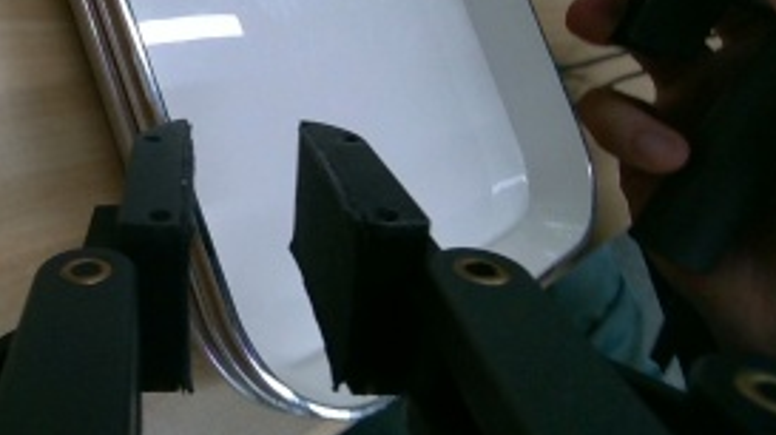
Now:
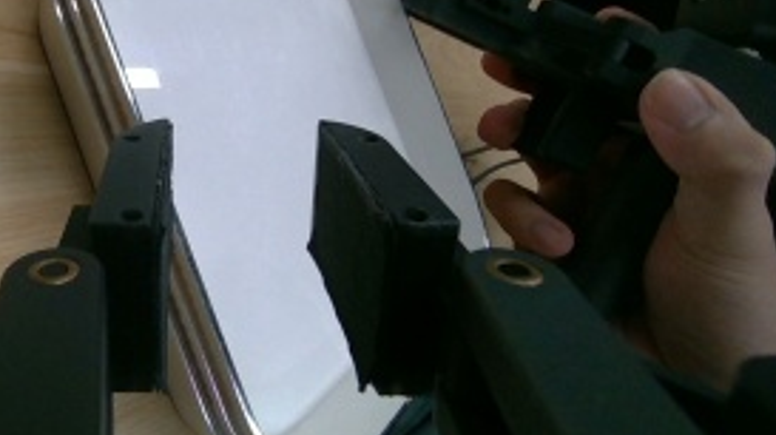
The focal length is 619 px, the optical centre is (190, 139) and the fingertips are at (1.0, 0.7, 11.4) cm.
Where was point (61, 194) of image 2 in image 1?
[83, 161]
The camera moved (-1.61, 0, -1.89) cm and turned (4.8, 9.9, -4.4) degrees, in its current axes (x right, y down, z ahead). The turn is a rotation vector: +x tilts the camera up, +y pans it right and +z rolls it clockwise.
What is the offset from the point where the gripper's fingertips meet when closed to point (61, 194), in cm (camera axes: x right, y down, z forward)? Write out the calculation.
In image 1: (83, 161)
Lens distortion: small
Without the rotation = (83, 161) rotated by (-4.8, -9.9, 4.4) degrees = (-36, 203)
Disparity in x = -36 - 61 = -97 px
Pixels from centre = -36 - 190 = -226 px
Depth = (focal length * move right - pixels from centre * move ahead) / disparity = (619 * (-1.61) - (-226) * (-1.89)) / (-97) = (-996.59 - 427.14) / (-97) = -1423.73 / (-97) = 14.7 cm
Right of the camera = (x - centre x) * depth / focal length = (61 - 190) * 14.7 / 619 = -3.1 cm
Down from the camera = (y - centre y) * depth / focal length = (194 - 139) * 14.7 / 619 = 1.3 cm
Offset = (right, down, depth) - fingertips = (-3.1, 1.3, 14.7) - (1.0, 0.7, 11.4) = (-4.1, 0.6, 3.3) cm
Between the fingers? no
